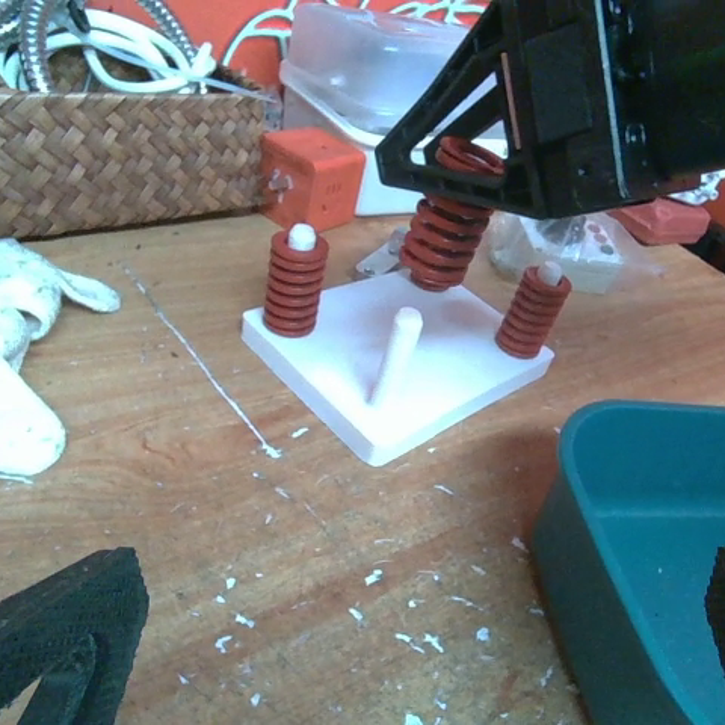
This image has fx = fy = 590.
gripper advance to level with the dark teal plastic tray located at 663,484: 17 centimeters
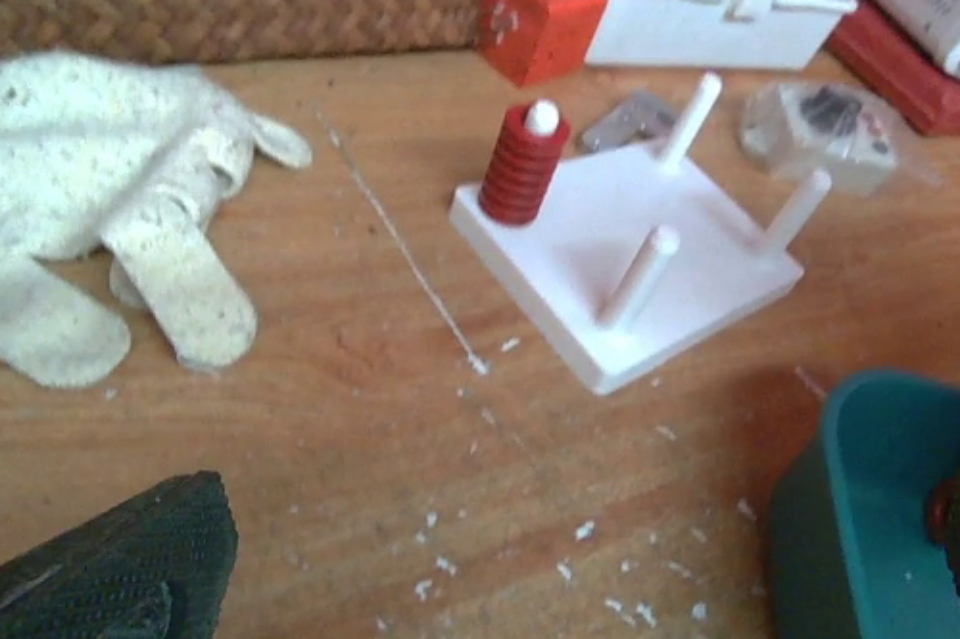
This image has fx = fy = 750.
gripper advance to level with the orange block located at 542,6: 38 centimeters
